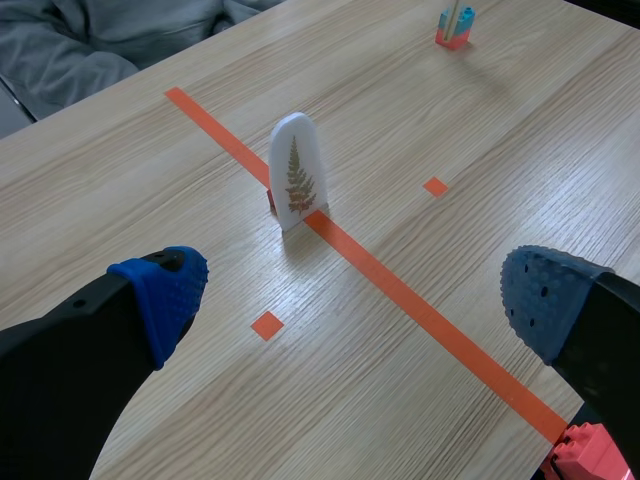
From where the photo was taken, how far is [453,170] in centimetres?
40.9

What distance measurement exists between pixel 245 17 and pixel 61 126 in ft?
1.242

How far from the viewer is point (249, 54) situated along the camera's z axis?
530mm

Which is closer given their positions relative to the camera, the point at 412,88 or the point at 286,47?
the point at 412,88

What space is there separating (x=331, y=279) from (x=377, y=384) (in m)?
0.096

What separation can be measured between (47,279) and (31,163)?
0.537ft

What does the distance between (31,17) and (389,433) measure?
2.491 ft

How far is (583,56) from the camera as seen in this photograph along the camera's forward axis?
0.505 metres

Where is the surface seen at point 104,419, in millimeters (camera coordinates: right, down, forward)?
(-44, 34, 78)

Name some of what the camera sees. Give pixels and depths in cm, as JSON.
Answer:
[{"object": "red block", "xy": [590, 452], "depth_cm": 25.1}]

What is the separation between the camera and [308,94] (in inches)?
18.98

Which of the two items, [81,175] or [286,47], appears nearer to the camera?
[81,175]

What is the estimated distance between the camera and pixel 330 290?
1.115 feet

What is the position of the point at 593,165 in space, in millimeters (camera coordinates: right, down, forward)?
(282, -86, 406)

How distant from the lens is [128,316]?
83mm

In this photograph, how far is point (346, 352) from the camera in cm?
31.1

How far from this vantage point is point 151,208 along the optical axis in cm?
39.6

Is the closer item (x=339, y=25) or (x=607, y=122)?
(x=607, y=122)
